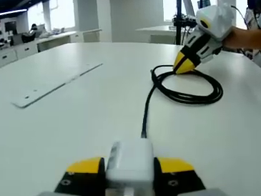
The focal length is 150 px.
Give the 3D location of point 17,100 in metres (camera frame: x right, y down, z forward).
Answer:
(-0.254, 0.010, 0.270)

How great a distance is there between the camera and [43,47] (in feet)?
8.427

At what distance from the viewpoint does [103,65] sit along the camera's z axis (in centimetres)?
46.5

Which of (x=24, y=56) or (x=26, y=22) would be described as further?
(x=26, y=22)

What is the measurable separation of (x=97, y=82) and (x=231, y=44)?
0.349 meters

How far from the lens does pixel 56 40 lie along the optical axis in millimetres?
2719

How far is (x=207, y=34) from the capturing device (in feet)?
0.983

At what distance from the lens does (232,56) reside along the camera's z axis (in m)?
0.565

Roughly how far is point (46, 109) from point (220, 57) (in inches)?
25.40

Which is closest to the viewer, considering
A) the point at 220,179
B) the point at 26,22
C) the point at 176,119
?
the point at 220,179

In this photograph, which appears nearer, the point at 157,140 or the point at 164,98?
the point at 157,140

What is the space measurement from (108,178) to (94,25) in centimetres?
461.4

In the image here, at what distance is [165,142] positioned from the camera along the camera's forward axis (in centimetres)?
17.2

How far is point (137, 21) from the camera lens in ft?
15.403

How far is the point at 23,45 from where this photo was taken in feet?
6.123

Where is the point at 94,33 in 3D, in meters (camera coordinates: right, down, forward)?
(-1.007, -1.793, 3.895)

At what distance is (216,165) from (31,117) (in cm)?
27.8

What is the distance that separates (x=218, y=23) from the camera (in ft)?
0.796

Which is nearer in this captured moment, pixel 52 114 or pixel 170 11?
pixel 52 114

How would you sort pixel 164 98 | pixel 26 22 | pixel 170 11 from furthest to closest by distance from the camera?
pixel 26 22, pixel 170 11, pixel 164 98

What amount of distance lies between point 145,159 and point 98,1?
15.404 ft

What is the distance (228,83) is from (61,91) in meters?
0.387

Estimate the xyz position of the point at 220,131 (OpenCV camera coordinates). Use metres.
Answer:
(0.123, 0.048, 0.176)
